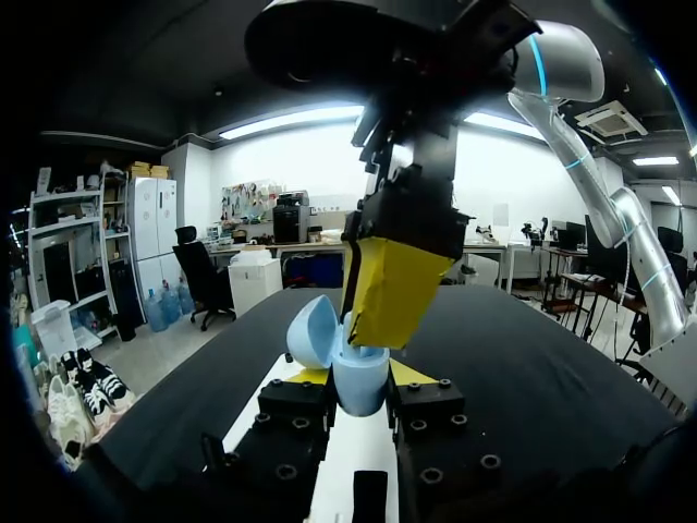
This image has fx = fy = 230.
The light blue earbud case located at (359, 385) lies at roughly 0.3 feet from the camera.
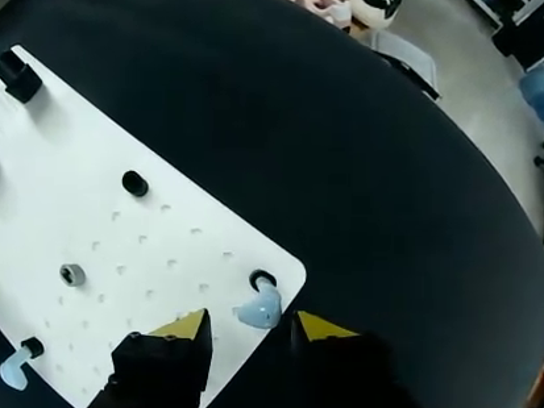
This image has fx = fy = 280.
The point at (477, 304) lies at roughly 0.6 feet from the camera.
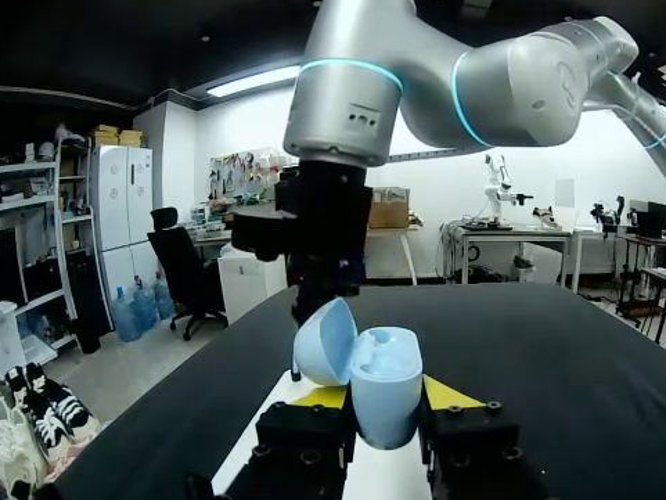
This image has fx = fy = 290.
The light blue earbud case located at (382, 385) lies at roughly 0.3 feet from the camera.
